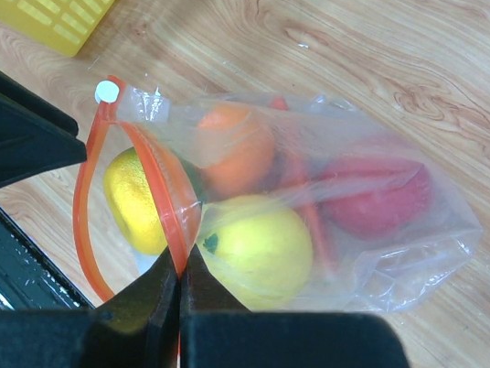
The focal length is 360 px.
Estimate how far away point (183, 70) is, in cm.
38.4
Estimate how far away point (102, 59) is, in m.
0.413
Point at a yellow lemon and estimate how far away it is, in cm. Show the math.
Location: (126, 189)
Endpoints: (116, 158), (148, 253)
Apparent span = √((148 − 116)² + (253 − 158)²) = 100 px
Physical span ≈ 6.5 cm
Distance = focal length × physical span ÷ apparent span = 360 × 6.5 ÷ 100 = 23.4 cm
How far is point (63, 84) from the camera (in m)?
0.426
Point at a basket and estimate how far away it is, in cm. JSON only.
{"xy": [59, 16], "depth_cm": 35.9}
